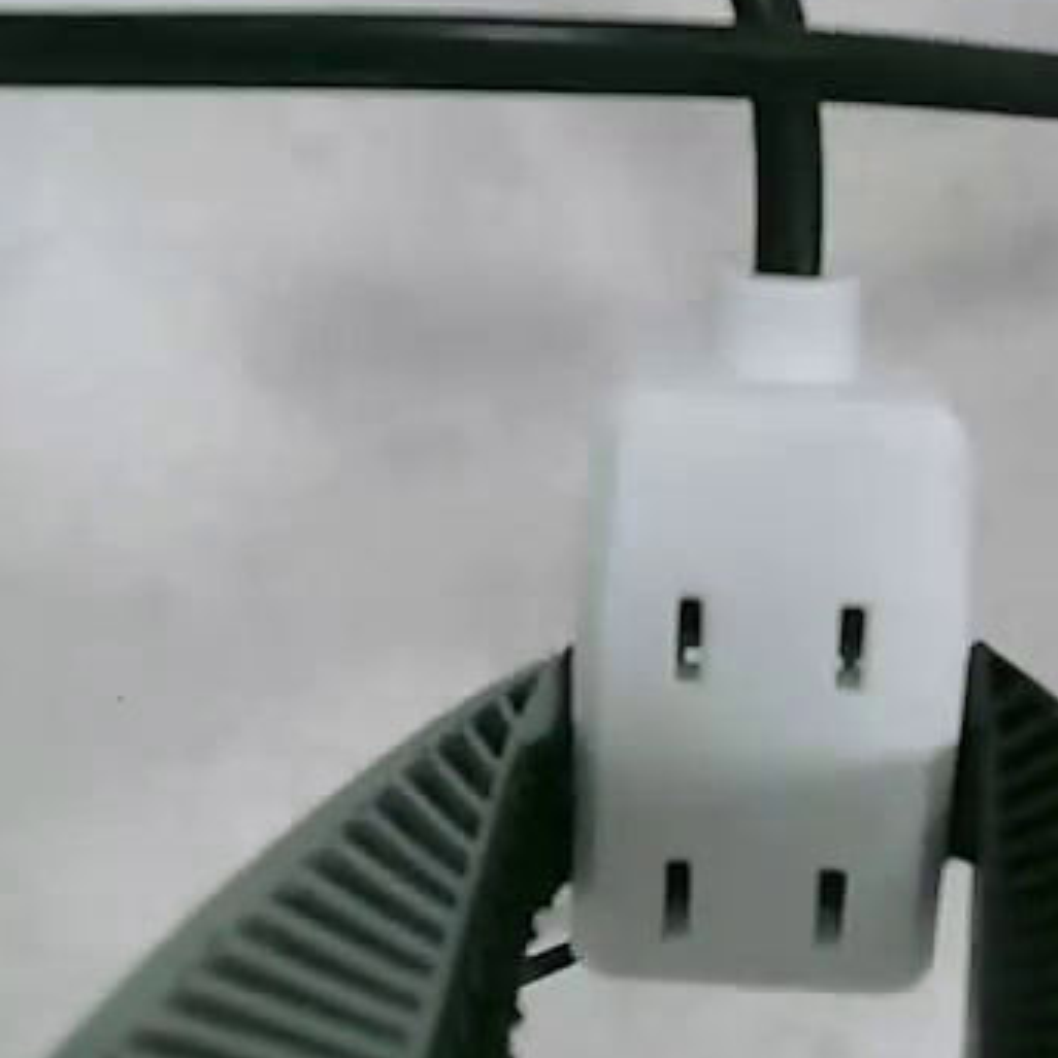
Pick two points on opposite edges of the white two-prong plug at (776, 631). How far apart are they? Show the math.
Real span ≈ 2.9 cm
Edges: (582, 615), (968, 647)
Apparent span = √((968 - 582)² + (647 - 615)²) = 387 px
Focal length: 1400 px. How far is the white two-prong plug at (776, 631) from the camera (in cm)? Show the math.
Depth = focal length × real span / apparent span = 1400 × 2.9 / 387 = 10.5 cm
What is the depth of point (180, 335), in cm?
14.1
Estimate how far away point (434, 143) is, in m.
0.13
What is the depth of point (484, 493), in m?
0.15
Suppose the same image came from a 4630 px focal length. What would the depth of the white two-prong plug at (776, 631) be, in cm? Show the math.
Depth = focal length × real span / apparent span = 4630 × 2.9 / 387 = 34.7 cm
